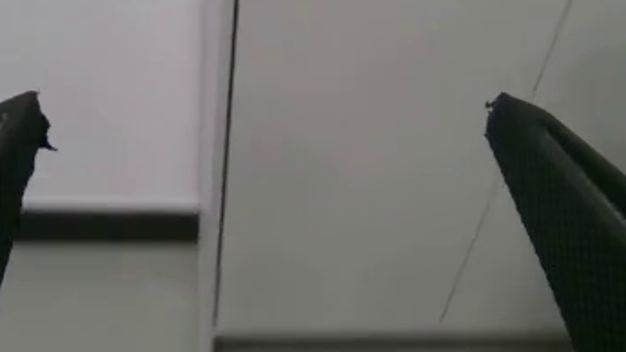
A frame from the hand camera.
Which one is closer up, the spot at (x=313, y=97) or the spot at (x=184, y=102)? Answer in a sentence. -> The spot at (x=313, y=97) sits closer.
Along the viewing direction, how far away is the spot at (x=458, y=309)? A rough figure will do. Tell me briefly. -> Somewhere near 63 cm.
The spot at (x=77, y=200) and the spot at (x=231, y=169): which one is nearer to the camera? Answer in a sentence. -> The spot at (x=231, y=169) is nearer the lens.
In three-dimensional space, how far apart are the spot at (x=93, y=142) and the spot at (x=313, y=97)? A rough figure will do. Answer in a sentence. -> My estimate is 38 cm.
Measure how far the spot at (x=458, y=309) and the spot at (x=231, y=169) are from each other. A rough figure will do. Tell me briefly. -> Estimated: 30 cm.
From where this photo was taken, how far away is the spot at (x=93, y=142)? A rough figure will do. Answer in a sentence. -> It's 70 cm away.
